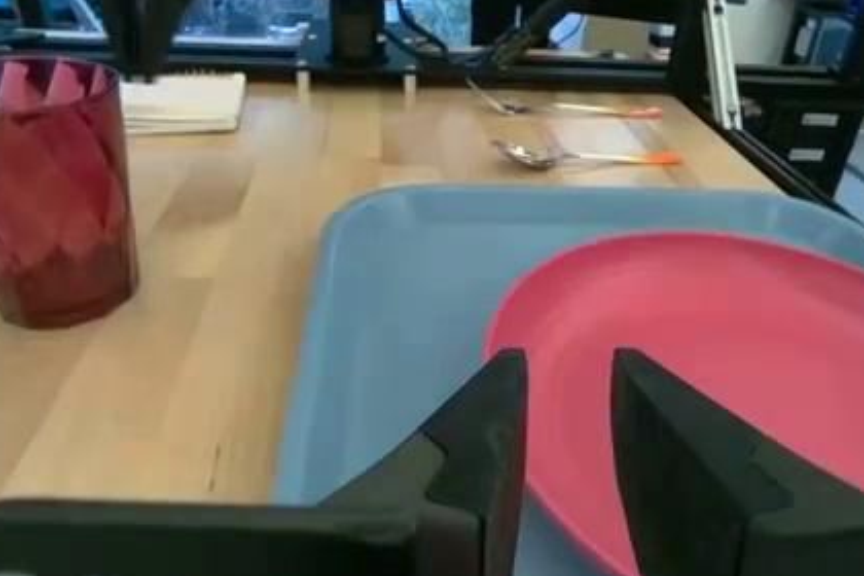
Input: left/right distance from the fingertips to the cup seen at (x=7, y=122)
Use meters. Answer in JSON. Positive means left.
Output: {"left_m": 0.220}
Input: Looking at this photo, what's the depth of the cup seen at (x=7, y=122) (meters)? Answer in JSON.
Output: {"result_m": 0.278}
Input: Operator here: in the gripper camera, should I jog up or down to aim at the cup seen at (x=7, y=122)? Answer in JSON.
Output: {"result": "up"}
